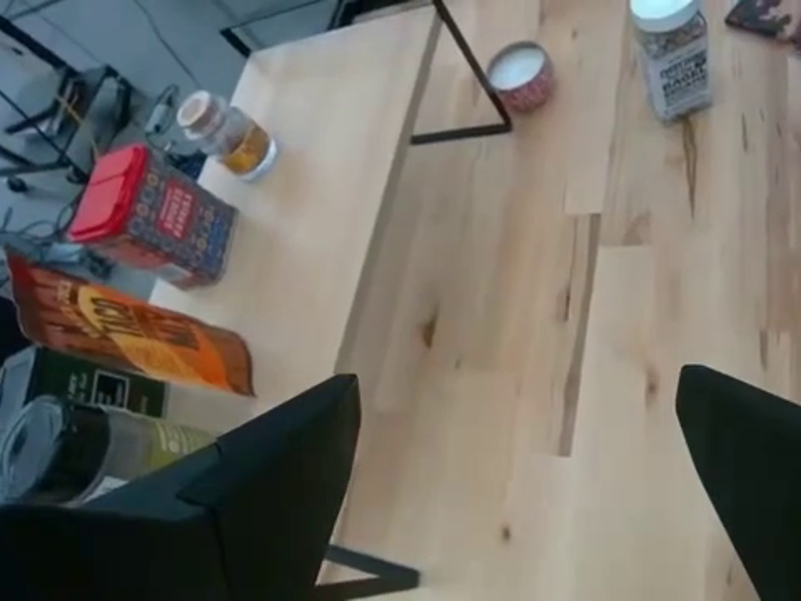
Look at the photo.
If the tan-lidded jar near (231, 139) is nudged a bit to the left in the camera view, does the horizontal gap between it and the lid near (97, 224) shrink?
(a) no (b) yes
(b)
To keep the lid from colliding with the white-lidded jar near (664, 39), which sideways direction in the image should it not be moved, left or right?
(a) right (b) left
(a)
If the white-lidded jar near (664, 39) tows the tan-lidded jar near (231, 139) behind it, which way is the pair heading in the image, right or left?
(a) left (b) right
(b)
